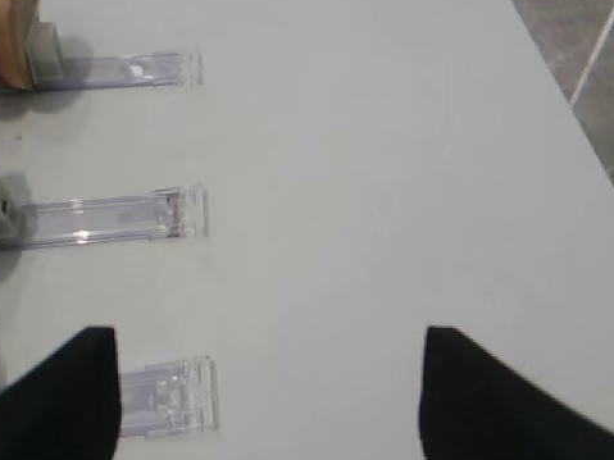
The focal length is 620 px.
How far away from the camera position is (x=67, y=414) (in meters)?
0.092

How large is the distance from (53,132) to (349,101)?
0.720 feet

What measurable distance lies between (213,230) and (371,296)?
108 millimetres

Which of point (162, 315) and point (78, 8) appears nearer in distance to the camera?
point (162, 315)

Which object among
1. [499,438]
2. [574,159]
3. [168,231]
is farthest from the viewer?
[574,159]

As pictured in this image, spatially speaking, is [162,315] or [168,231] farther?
[168,231]

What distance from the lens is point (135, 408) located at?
0.322 m

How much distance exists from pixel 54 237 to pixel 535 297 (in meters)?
0.295

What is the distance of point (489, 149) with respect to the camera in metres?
0.453

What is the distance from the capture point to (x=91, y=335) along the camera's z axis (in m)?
0.110

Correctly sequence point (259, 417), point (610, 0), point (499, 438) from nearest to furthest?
1. point (499, 438)
2. point (259, 417)
3. point (610, 0)

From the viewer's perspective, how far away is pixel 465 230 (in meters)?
0.406

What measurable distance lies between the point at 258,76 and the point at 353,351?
0.808ft

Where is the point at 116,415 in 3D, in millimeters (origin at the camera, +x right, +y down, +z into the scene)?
(-36, 35, 117)

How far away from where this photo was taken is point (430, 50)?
1.715ft

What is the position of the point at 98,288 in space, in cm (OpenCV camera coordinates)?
(-12.4, 3.5, 36.6)

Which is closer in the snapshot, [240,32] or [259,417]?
[259,417]

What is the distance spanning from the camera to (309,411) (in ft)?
1.070

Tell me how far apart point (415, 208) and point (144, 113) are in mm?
211

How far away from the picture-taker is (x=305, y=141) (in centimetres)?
45.1

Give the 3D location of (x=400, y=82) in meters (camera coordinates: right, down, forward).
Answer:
(0.073, -0.115, 0.496)

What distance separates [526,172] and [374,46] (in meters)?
0.168

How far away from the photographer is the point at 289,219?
405 millimetres
